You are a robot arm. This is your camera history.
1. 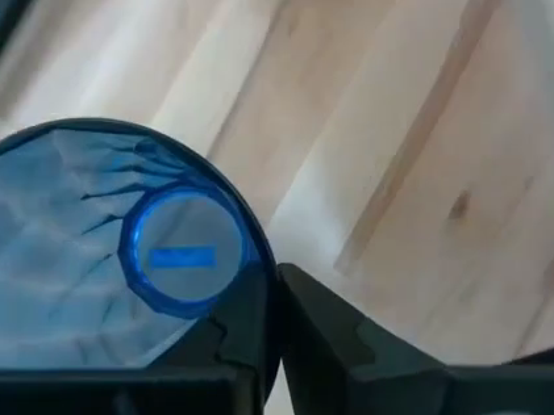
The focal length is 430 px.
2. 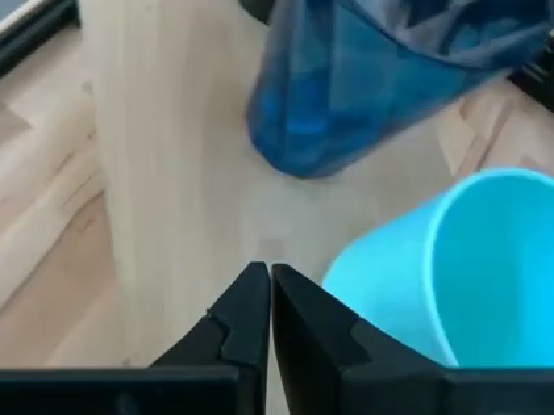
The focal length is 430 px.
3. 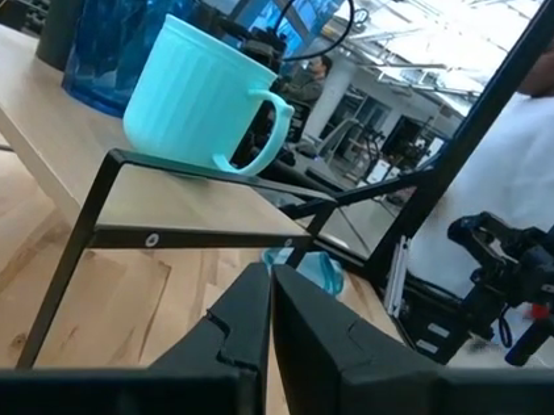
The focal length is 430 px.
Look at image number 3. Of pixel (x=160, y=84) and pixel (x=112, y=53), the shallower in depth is pixel (x=160, y=84).
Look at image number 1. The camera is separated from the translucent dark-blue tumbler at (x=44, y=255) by 12 centimeters.
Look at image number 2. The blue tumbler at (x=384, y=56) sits 14 centimeters from the camera.
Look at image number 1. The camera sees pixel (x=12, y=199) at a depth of 11 centimeters.
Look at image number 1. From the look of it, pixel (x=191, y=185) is 13 centimeters from the camera.
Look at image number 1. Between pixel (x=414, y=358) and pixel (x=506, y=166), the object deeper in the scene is pixel (x=506, y=166).
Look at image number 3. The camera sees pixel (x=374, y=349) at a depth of 6 centimeters.
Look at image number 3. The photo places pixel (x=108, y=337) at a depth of 31 centimeters.
